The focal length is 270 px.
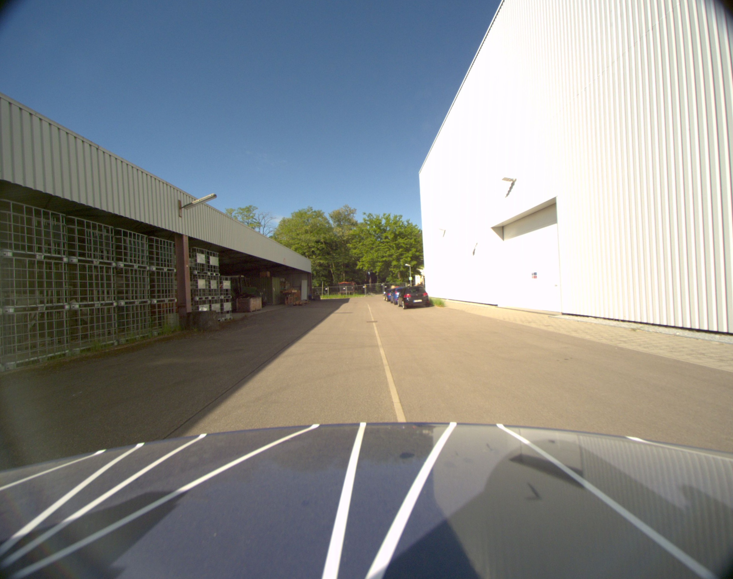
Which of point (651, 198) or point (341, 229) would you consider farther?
point (341, 229)

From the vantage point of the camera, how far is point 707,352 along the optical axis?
5030mm

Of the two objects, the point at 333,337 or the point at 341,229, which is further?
the point at 341,229

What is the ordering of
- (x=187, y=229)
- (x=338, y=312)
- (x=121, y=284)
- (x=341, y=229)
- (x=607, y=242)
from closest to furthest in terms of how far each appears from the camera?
1. (x=607, y=242)
2. (x=121, y=284)
3. (x=187, y=229)
4. (x=338, y=312)
5. (x=341, y=229)

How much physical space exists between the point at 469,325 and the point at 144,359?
33.3ft

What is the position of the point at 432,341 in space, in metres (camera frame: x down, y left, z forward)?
(1.54, -1.94, 7.86)

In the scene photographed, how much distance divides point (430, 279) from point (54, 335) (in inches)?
1063

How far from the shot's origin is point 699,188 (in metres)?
5.66

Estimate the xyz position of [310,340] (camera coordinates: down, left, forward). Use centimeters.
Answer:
(165, 184, 865)

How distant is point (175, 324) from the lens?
34.6ft

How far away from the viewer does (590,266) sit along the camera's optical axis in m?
8.44

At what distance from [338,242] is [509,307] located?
44.7 meters

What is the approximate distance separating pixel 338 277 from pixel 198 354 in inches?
2077

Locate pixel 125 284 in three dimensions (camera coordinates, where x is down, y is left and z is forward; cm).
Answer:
(-19, 829, 905)

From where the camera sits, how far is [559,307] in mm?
10815

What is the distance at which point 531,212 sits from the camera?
11.5 metres

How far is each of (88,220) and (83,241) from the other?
24.2 feet

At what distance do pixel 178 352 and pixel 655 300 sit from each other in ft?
41.0

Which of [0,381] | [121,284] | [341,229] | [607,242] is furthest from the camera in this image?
[341,229]

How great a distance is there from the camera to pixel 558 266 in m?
10.7

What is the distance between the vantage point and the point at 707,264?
5571 mm

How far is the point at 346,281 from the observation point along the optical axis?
59865mm
